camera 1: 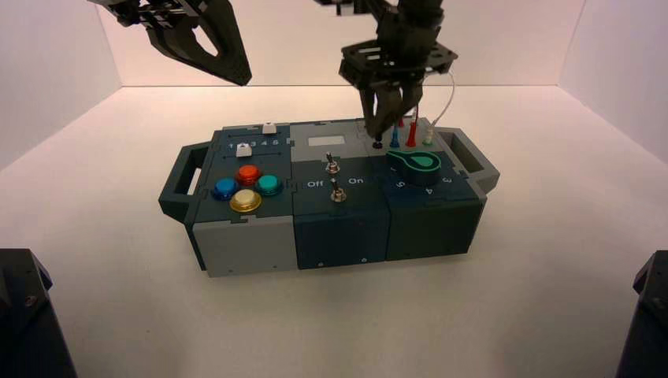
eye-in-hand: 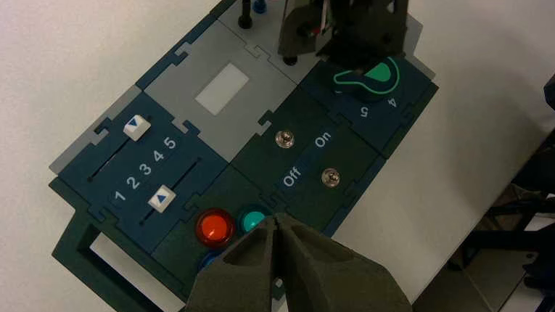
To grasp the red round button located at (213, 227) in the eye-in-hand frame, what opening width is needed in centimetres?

About 3.0 cm.

